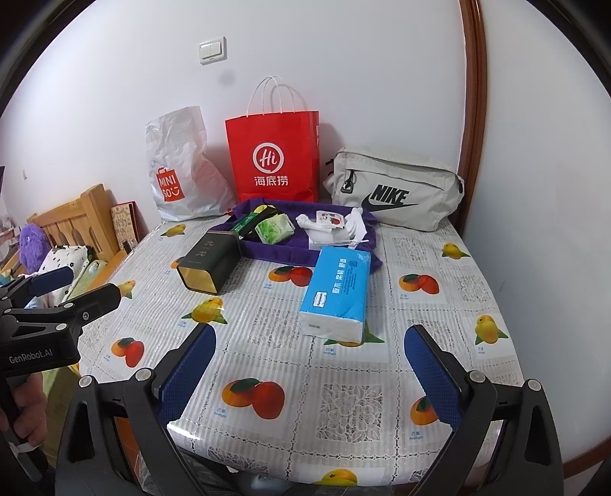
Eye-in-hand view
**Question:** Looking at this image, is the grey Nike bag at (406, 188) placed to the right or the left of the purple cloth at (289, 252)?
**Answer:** Right

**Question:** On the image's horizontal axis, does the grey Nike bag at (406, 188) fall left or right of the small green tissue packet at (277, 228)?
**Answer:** Right

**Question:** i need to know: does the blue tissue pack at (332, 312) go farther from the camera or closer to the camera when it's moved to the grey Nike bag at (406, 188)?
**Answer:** Farther

